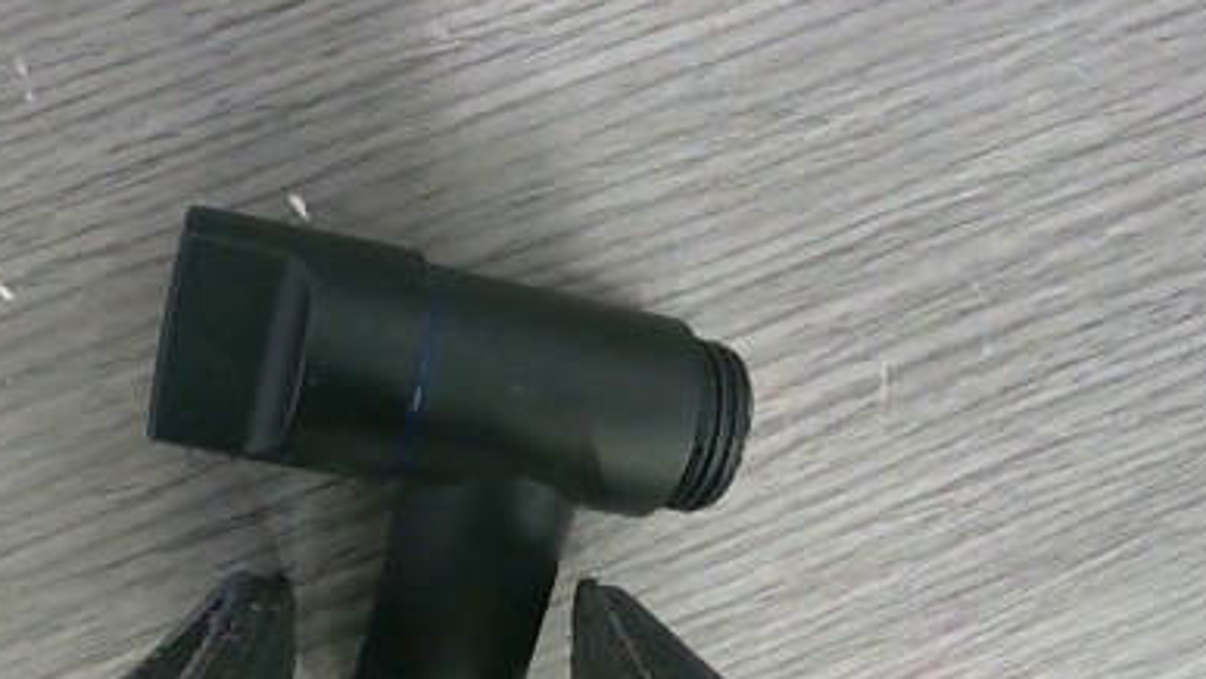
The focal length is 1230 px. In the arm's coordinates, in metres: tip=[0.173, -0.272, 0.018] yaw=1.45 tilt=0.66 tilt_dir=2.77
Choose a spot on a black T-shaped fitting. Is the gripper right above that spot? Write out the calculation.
Black T-shaped fitting: pixel (335, 353)
Where the gripper would land: (430, 617)
Offset right in the image ~ -0.012 m
Offset up in the image ~ 0.036 m
Image right, in the arm's axes = (cos(yaw), sin(yaw)) = (cos(1.45), sin(1.45)) = (0.121, 0.993)
Image up, in the arm's axes = (-sin(yaw), cos(yaw)) = (-0.993, 0.121)
Move = offset right * image right + offset up * image up = -0.012 * (0.121, 0.993) + 0.036 * (-0.993, 0.121) = (-0.037, -0.008) m
Goal = tip + move = (0.173, -0.272) + (-0.037, -0.008) = (0.136, -0.280) m
Distance to move = sqrt((-0.037)**2 + (-0.008)**2) = 0.038 m
Lined up (within 0.02 m)? 0.038 >= 0.02, so no
